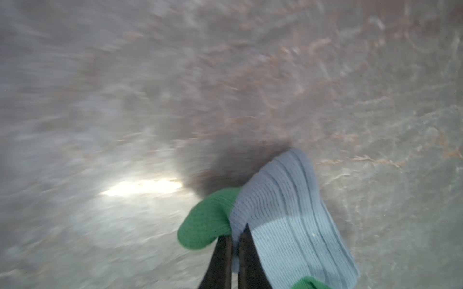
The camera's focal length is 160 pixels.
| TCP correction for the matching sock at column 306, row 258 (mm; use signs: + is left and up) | -54, -38 |
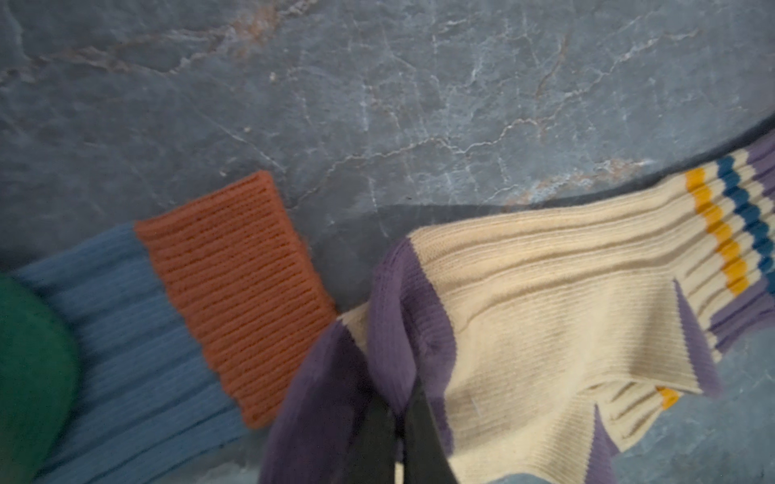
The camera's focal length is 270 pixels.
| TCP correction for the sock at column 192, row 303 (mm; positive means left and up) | 63, 32 |
